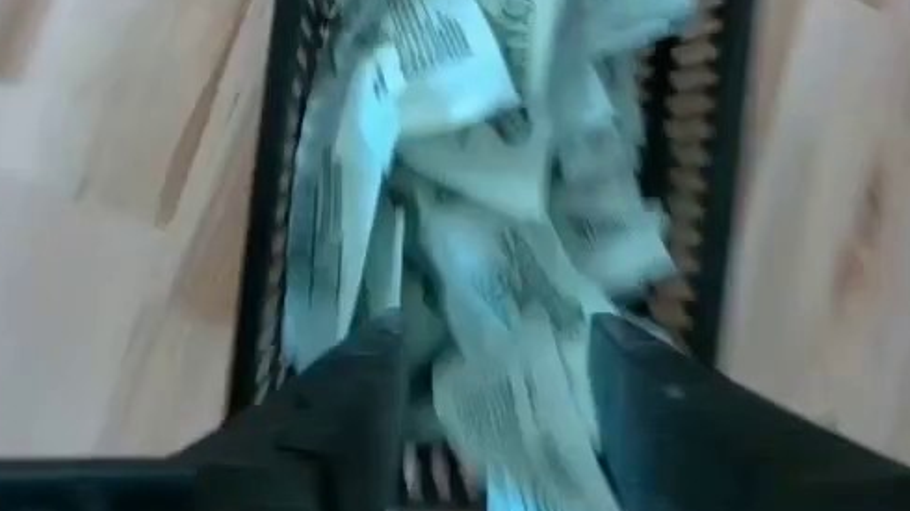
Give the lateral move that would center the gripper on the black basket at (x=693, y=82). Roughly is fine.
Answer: 56 millimetres right.
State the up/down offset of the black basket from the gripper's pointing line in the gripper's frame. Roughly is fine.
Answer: 40 millimetres up.
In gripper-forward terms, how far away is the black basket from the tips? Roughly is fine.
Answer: 74 millimetres.
